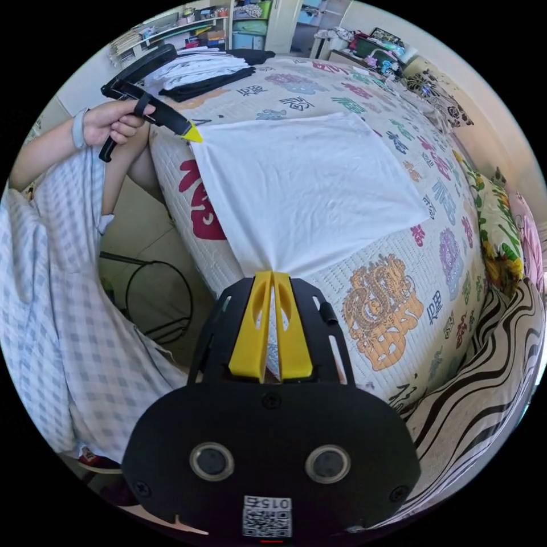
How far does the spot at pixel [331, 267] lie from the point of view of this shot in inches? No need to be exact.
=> Around 8 inches.
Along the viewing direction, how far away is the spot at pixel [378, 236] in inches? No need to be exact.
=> About 8 inches from the camera.
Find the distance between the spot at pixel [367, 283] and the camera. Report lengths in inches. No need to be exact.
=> 8 inches.
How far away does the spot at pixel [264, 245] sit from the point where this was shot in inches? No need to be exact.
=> Around 7 inches.
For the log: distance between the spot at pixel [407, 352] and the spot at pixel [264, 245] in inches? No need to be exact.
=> Just about 12 inches.
